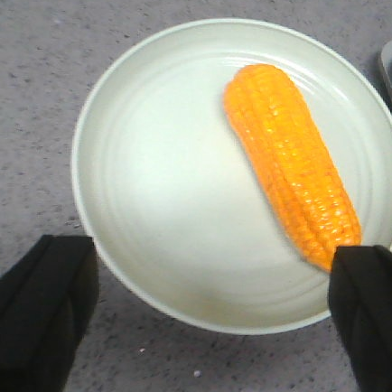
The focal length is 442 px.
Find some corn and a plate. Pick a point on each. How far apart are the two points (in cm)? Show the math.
Corn: pixel (291, 164), depth ≈ 25.0 cm
Plate: pixel (152, 199), depth ≈ 26.4 cm
Gap in the image plane ≈ 8.3 cm
Depth gap = 26.4 - 25.0 = 1.4 cm
Straight-line distance = √(gap in the image plane² + depth gap²) = √(8.3² + 1.4²) = 8.4 cm
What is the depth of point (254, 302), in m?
0.24
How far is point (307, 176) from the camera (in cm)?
24.6
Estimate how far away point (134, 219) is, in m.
0.26
